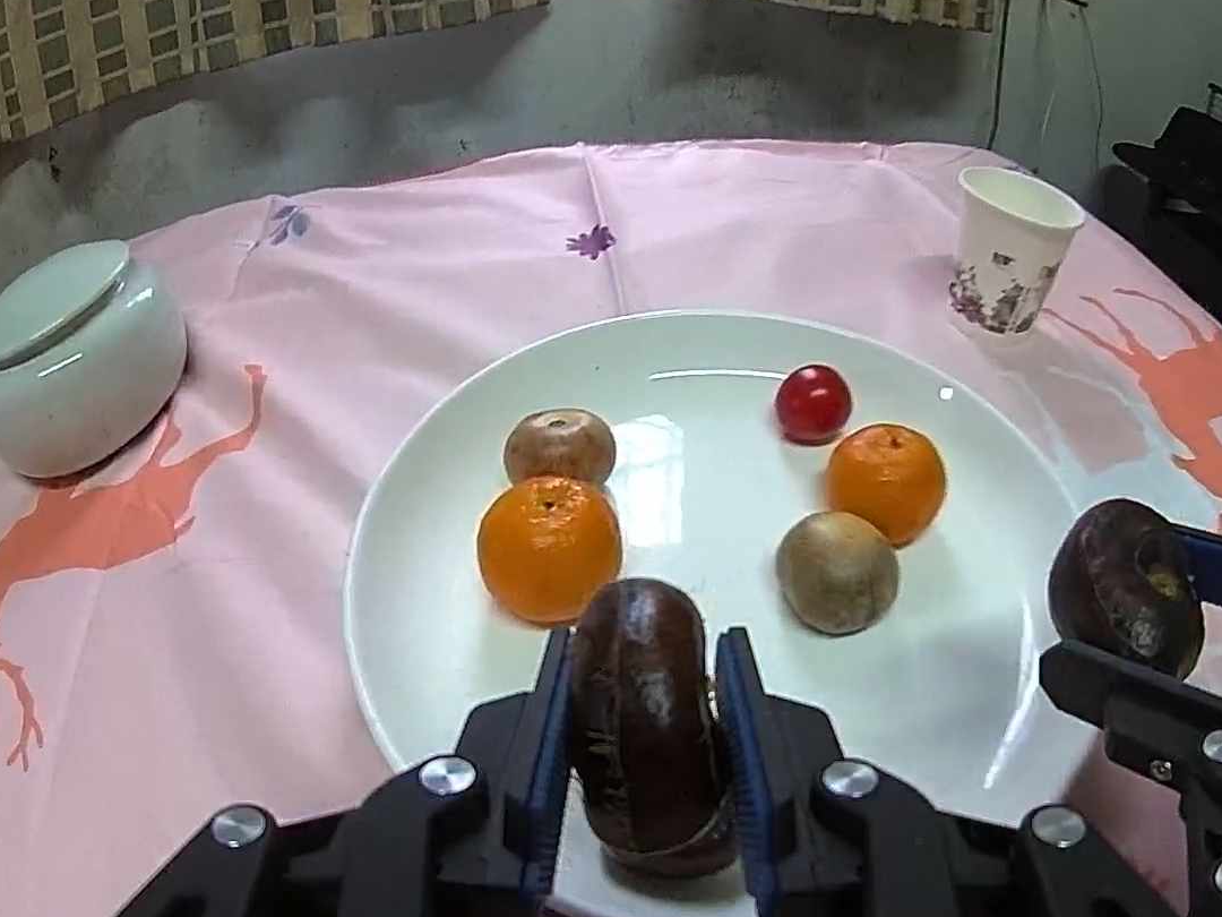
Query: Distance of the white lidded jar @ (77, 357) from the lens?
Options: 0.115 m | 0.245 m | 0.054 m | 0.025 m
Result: 0.245 m
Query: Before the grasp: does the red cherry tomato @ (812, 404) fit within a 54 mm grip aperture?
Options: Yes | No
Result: Yes
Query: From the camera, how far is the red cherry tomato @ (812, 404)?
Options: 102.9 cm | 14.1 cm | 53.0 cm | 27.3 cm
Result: 27.3 cm
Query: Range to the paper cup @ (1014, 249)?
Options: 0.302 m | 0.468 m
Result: 0.302 m
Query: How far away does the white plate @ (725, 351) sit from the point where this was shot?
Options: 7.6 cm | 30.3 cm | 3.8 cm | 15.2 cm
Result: 30.3 cm
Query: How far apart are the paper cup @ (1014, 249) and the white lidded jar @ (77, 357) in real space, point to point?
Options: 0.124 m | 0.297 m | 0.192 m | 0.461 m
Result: 0.461 m
